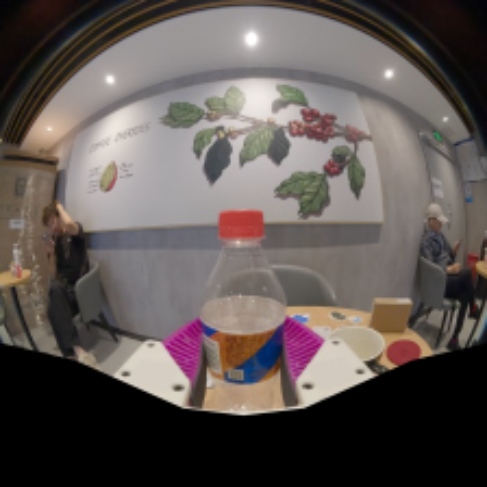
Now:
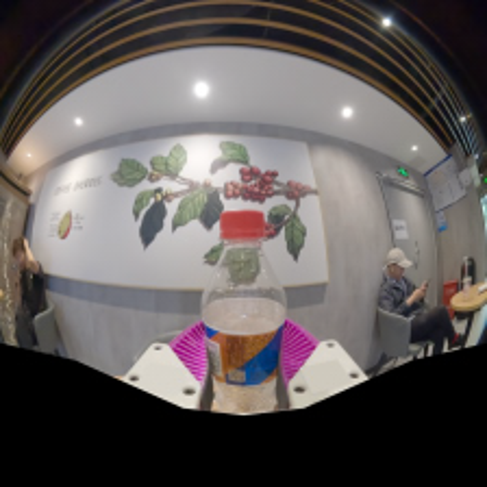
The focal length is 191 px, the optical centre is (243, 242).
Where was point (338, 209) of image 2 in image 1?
[389, 157]
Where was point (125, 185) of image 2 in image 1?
[179, 127]
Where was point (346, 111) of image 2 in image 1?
[387, 73]
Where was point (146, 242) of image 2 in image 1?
[213, 178]
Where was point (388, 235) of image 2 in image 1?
[428, 191]
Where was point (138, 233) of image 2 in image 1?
[201, 170]
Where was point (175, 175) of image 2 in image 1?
[236, 113]
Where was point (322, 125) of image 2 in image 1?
[368, 80]
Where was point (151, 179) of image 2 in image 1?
[209, 118]
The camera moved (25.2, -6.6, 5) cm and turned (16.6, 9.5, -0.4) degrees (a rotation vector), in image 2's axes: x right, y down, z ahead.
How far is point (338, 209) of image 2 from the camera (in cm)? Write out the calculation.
Match in image 1: (389, 157)
Lens distortion: too large to triangulate
Estimated depth ≈ 145.1 cm
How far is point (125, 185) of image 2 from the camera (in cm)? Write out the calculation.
Match in image 1: (179, 127)
Lens distortion: too large to triangulate
Estimated depth ≈ 123.3 cm
